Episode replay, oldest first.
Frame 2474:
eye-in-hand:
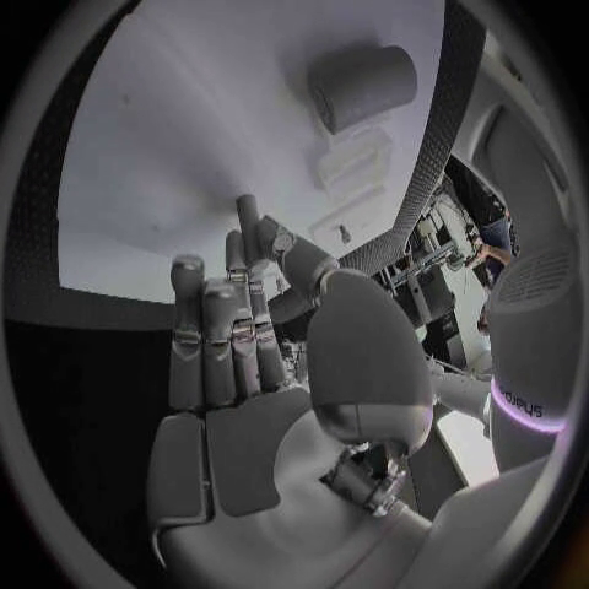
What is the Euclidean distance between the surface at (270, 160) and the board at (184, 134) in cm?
I get 6.2 cm.

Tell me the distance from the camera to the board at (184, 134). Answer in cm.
Close to 6.2 cm.

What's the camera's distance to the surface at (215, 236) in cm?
That's 14.1 cm.

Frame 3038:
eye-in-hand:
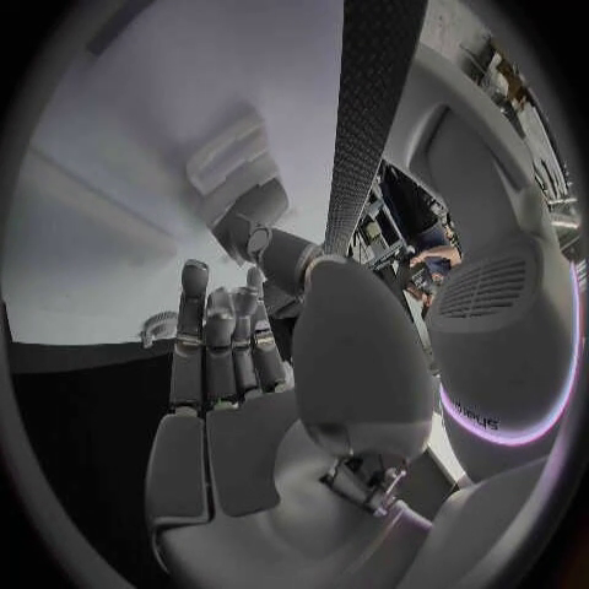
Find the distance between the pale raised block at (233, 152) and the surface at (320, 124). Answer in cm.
7.5 cm

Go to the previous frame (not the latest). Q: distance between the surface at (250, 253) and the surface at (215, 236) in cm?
roughly 6.2 cm

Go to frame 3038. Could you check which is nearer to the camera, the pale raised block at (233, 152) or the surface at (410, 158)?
Pretty sure it's the pale raised block at (233, 152).

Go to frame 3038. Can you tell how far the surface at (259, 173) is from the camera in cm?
The depth is 12.0 cm.

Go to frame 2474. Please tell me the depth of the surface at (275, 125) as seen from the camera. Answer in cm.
Estimated at 8.4 cm.

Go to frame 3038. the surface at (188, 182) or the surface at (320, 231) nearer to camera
It's the surface at (188, 182).

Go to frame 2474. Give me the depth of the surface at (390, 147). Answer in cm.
About 12.5 cm from the camera.

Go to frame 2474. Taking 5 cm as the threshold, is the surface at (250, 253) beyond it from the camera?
Yes.

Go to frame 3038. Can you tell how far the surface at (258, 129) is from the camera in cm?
Close to 8.8 cm.

